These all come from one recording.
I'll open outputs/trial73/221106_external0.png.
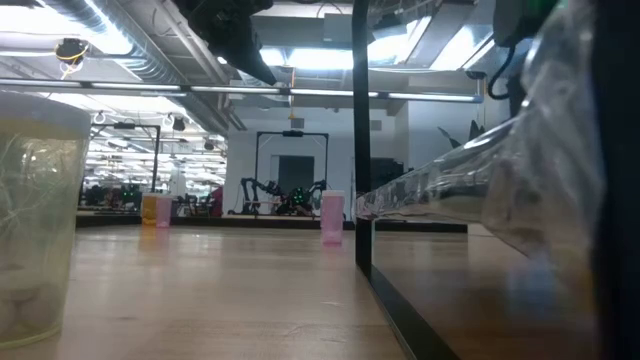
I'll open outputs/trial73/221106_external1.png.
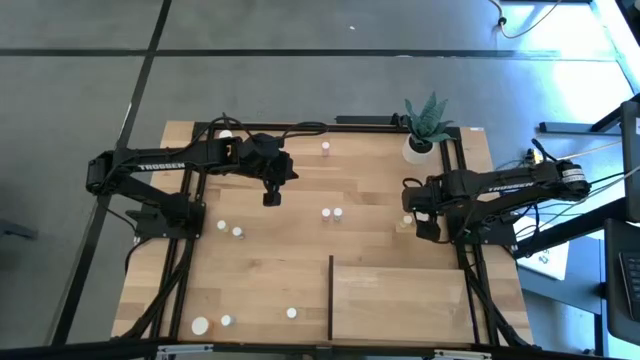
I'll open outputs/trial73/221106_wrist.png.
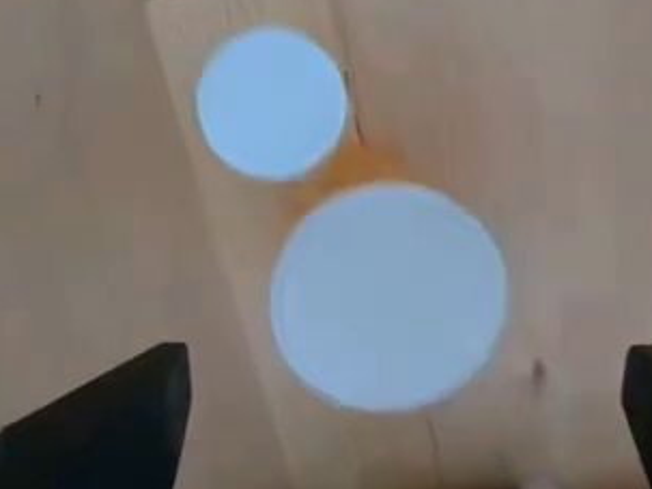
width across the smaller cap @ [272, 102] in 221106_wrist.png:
2.6 cm.
